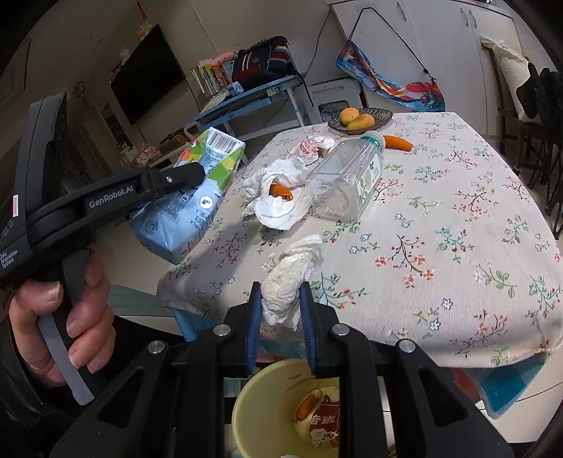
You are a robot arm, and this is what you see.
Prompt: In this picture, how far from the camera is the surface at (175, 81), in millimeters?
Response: 1443 millimeters

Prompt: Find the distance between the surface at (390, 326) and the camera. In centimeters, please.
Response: 13.1 centimeters

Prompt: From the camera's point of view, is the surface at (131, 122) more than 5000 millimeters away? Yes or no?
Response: no

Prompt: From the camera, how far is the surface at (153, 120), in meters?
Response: 1.911 meters

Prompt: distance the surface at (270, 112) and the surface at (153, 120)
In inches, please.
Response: 59.8 inches

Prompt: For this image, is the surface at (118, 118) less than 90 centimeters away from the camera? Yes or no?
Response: no

